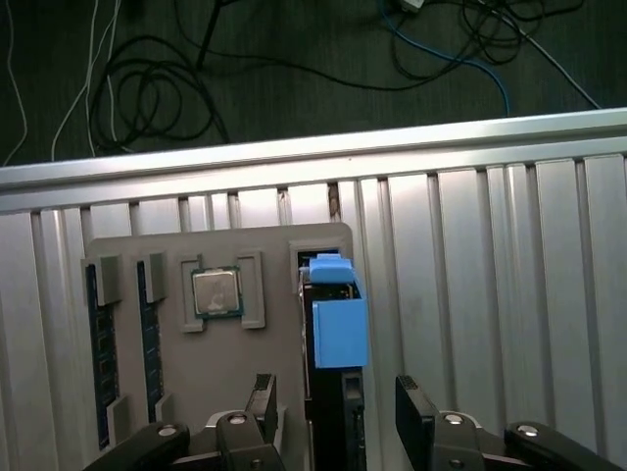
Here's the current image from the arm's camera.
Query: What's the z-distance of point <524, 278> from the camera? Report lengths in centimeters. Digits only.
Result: 31.1
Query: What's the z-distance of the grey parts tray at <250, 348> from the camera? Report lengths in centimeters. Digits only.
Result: 30.2
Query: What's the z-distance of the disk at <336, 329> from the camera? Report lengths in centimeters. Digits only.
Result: 14.9
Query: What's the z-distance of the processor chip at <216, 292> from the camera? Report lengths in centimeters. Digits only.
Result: 29.0
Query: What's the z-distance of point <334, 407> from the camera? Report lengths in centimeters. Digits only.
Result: 15.5
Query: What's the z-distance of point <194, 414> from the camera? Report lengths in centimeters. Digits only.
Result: 30.5
